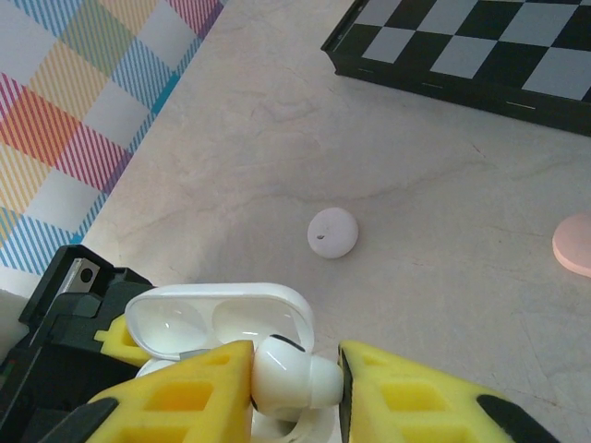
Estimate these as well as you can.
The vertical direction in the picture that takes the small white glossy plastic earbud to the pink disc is up.
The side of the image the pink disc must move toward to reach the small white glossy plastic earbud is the left.
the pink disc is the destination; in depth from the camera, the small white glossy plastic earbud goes farther
